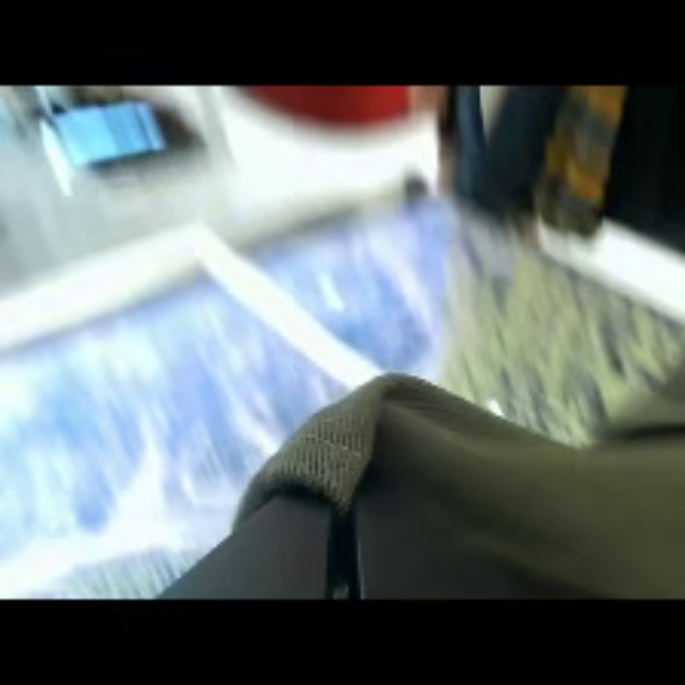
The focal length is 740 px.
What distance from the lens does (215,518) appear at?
0.751 m

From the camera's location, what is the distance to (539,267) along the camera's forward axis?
45.06 inches

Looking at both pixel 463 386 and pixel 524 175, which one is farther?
pixel 524 175

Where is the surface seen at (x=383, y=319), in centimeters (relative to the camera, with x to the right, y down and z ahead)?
(9.0, -4.9, 103.0)

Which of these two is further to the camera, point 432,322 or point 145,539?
point 432,322

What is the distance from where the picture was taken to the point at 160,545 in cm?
72.4

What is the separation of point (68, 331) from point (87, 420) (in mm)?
187

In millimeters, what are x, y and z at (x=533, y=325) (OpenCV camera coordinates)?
(298, -40, 1022)

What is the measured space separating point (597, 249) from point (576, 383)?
46.6cm

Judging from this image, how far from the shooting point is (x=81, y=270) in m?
1.130

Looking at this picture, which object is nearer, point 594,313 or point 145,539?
point 145,539

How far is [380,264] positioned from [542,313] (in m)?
0.259

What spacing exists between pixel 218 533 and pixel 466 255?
646 millimetres

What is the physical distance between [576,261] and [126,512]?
79.0cm

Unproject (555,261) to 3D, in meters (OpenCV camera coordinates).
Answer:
(0.372, -0.147, 1.159)

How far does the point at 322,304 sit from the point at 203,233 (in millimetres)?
285

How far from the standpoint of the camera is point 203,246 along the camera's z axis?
3.903 ft

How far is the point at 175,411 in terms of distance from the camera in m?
0.878

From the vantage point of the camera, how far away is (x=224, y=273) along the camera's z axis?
44.13 inches

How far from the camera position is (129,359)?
3.136ft

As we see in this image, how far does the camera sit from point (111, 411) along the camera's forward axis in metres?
0.878
